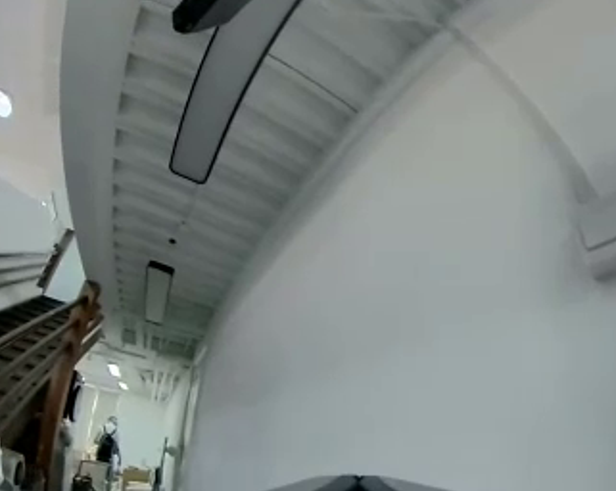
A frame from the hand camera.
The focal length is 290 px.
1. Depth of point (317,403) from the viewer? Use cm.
around 67.2 cm
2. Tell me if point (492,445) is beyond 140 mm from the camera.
yes
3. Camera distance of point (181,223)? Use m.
around 2.174 m
